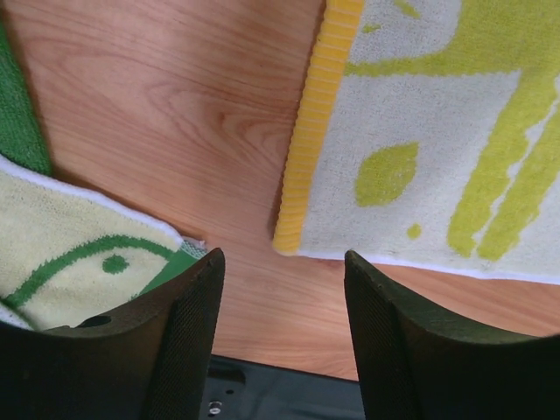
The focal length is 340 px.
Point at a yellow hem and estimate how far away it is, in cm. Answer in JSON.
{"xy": [341, 21], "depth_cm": 12.8}
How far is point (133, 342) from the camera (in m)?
0.061
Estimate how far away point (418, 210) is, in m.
0.188
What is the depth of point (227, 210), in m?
0.175
